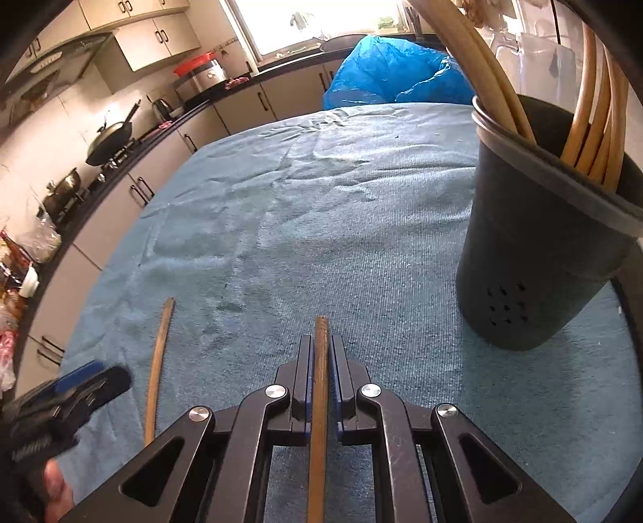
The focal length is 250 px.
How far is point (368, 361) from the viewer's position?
12.0cm

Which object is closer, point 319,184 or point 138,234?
point 319,184

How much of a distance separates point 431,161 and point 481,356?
180 mm

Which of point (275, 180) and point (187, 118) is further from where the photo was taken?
point (187, 118)

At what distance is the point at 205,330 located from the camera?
0.161 meters

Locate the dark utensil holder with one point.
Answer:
[535, 258]

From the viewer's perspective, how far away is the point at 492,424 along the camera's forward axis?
0.079 metres

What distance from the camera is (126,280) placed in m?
0.241

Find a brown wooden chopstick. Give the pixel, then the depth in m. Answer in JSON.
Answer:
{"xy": [320, 406], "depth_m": 0.104}

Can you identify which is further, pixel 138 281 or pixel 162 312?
pixel 138 281

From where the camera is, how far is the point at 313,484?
0.084 metres

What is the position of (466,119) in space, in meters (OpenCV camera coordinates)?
(0.203, -0.216, 0.236)

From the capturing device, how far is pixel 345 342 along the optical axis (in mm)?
129

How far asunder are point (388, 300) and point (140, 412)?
19.9 cm

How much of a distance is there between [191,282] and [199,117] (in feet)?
4.629

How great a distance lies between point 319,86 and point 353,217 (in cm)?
126.4

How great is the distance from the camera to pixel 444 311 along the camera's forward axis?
0.122m

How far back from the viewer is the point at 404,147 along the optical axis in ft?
0.728

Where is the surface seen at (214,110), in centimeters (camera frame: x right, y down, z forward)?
(-64.1, -105.0, 118.0)
